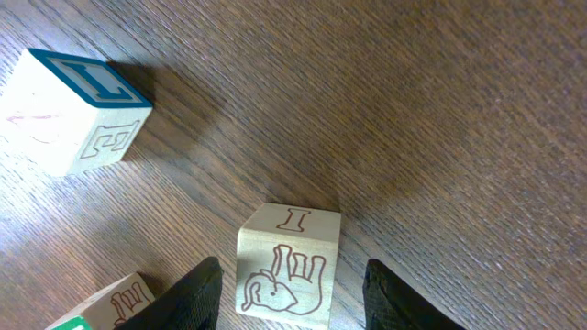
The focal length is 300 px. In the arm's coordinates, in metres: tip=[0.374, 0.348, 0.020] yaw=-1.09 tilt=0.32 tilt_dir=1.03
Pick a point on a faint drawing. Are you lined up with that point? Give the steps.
Faint drawing: at (270, 284)
Spot straight below the gripper: (290, 273)
Gap right in the image ≈ -0.005 m
Gap up in the image ≈ -0.001 m
Image right, in the arm's axes = (cos(yaw), sin(yaw)) = (cos(-1.09), sin(-1.09)) = (0.462, -0.887)
Image up, in the arm's axes = (-sin(yaw), cos(yaw)) = (0.887, 0.462)
Move = gap right × image right + gap up × image up = -0.005 × (0.462, -0.887) + (-0.001) × (0.887, 0.462) = (-0.003, 0.004) m
Target = tip + move = (0.374, 0.348) + (-0.003, 0.004) = (0.371, 0.352) m
Distance to move = √((-0.003)² + 0.004²) = 0.005 m
Lined up (within 0.02 m)? 0.005 < 0.02, so yes
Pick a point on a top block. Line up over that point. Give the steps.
Top block: at (74, 111)
Spot straight below the gripper: (290, 273)
Gap right in the image ≈ -0.068 m
Gap up in the image ≈ 0.050 m
Image right, in the arm's axes = (cos(yaw), sin(yaw)) = (cos(-1.09), sin(-1.09)) = (0.462, -0.887)
Image up, in the arm's axes = (-sin(yaw), cos(yaw)) = (0.887, 0.462)
Move = gap right × image right + gap up × image up = -0.068 × (0.462, -0.887) + 0.050 × (0.887, 0.462) = (0.013, 0.083) m
Target = tip + move = (0.374, 0.348) + (0.013, 0.083) = (0.387, 0.431) m
Distance to move = √(0.013² + 0.083²) = 0.084 m
Already lined up (within 0.02 m)? 0.084 ≥ 0.02, so no
